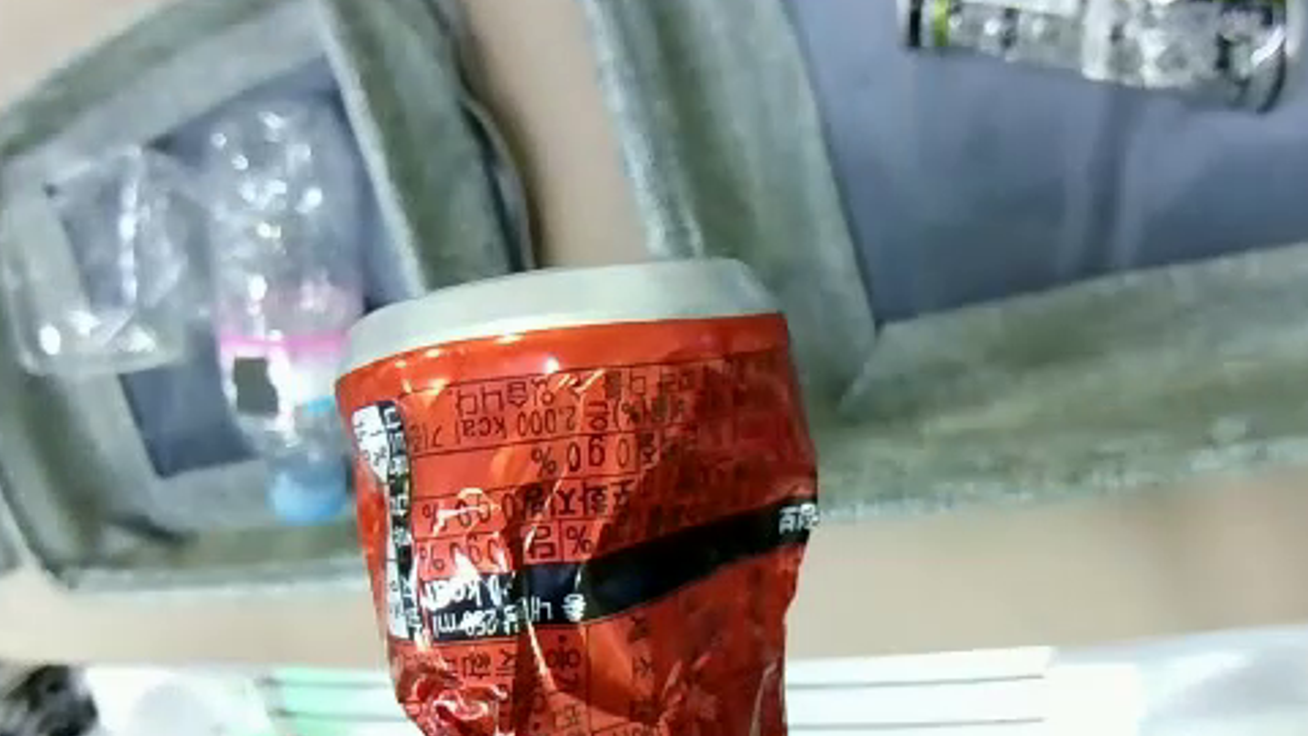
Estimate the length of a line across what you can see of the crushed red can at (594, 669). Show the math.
Actual span ≈ 4.3 cm
Endpoints: (403, 701), (784, 638)
Span in the image = sqrt((784 - 403)^2 + (701 - 638)^2) = 386 px
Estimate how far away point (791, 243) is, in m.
0.31
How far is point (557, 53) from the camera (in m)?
0.37
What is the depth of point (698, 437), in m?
0.10
